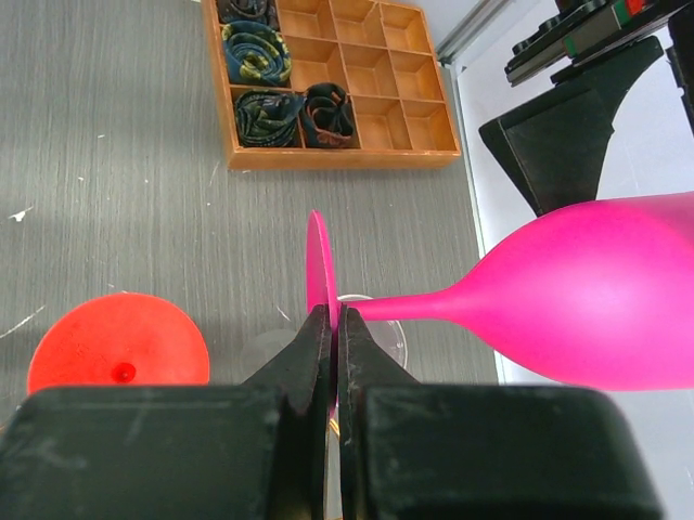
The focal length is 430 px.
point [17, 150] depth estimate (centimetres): 44.2
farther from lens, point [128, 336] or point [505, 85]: point [505, 85]
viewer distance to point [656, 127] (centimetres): 47.2
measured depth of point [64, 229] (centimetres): 44.3
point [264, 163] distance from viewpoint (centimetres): 53.3
